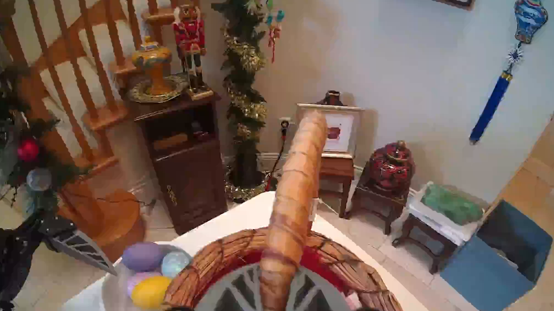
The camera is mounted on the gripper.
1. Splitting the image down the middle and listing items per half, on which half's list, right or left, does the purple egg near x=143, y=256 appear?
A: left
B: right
A
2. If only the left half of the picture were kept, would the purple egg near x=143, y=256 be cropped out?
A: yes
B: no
B
